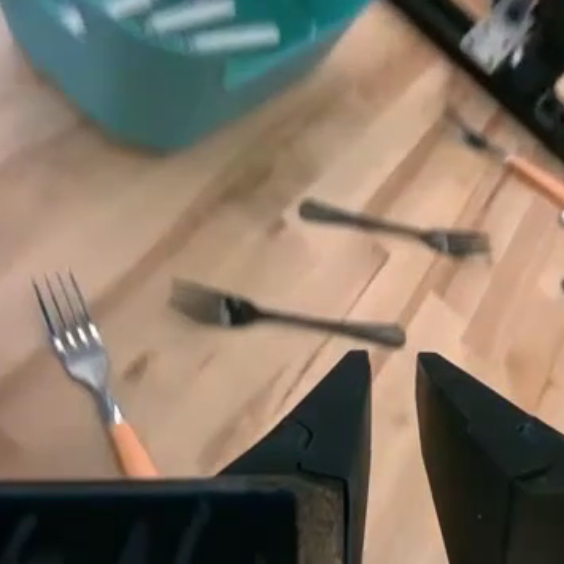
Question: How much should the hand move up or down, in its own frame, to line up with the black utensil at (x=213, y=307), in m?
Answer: For the arm to point straight at the black utensil at (x=213, y=307), its up/down shift in the tool frame is 0.076 meters down.

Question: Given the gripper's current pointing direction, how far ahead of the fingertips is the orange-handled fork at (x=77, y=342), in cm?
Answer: Estimated 16.9 centimeters.

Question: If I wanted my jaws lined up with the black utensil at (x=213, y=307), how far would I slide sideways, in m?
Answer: About 0.099 meters to the left, I think.

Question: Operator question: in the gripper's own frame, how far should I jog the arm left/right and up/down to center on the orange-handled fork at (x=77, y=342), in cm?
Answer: Move the gripper 16.7 centimeters to the left and 7.8 centimeters down.

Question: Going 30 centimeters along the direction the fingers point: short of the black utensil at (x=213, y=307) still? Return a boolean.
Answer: False

